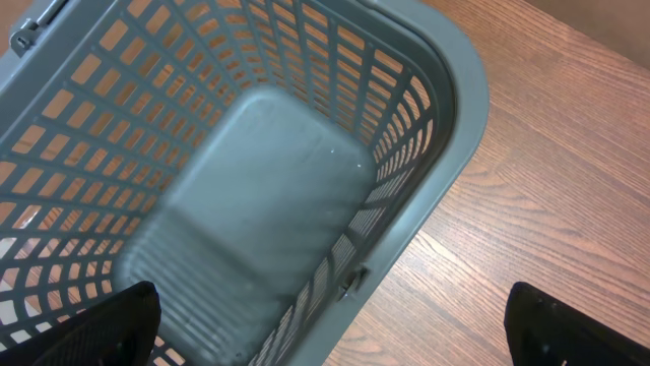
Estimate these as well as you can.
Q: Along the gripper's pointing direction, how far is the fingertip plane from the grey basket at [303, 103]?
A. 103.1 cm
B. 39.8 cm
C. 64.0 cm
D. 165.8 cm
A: B. 39.8 cm
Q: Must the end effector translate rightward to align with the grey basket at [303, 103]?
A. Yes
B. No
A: B. No
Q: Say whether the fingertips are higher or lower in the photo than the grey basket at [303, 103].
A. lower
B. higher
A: A. lower
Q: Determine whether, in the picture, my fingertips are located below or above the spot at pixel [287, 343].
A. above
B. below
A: A. above
